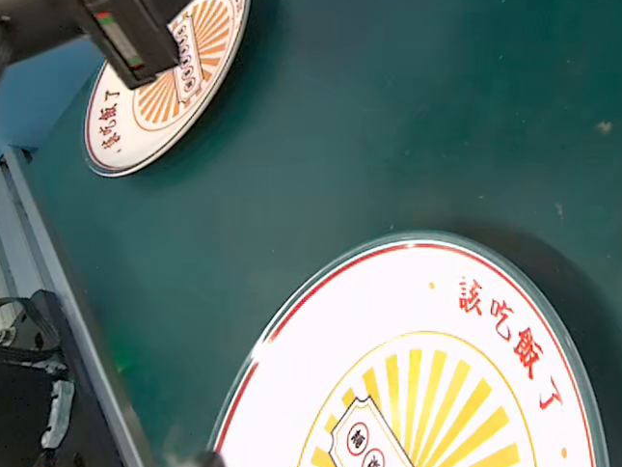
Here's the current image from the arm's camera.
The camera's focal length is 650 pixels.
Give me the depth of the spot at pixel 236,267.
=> About 423 mm from the camera.
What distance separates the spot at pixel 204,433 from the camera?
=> I'd estimate 396 mm.
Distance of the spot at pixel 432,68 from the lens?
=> Estimated at 352 mm.
